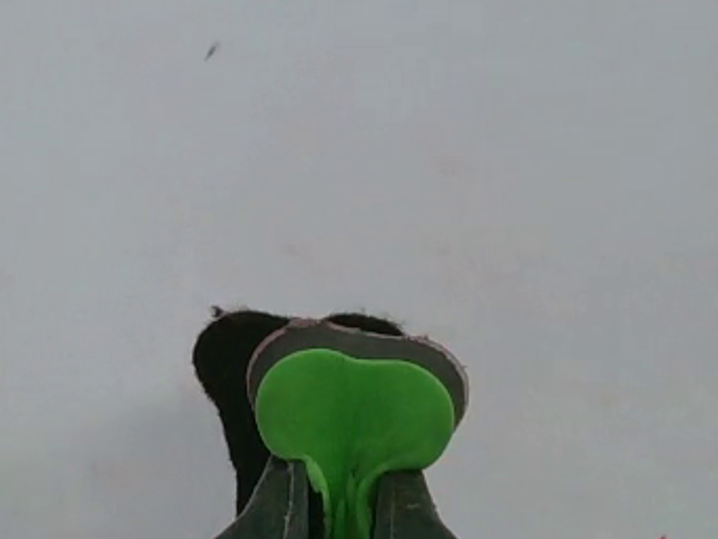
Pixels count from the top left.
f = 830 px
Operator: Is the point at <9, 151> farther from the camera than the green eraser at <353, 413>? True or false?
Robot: true
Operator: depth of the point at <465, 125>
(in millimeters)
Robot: 217 mm
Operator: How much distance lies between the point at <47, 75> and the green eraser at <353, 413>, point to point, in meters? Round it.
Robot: 0.12 m
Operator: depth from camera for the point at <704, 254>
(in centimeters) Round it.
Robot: 24 cm
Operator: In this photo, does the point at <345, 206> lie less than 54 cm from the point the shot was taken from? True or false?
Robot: true
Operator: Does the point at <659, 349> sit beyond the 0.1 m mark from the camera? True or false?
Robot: true
